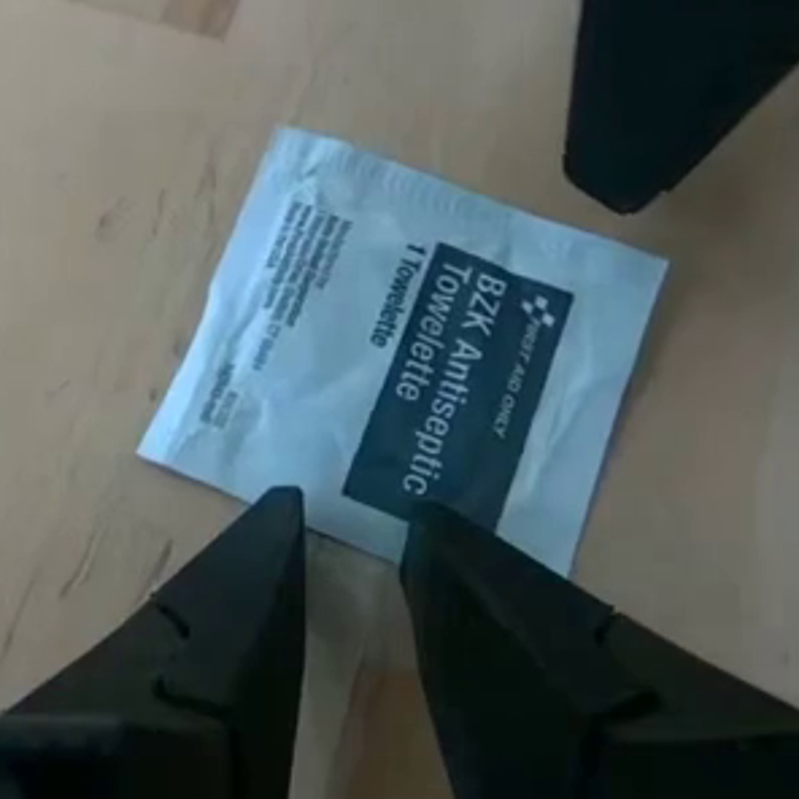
(1) What's the z-distance of the towelette packet from the camera? In inches, please.
Solution: Roughly 4.2 inches
(2) Find the true width of the towelette packet. In inches, please.
Solution: Roughly 2.0 inches
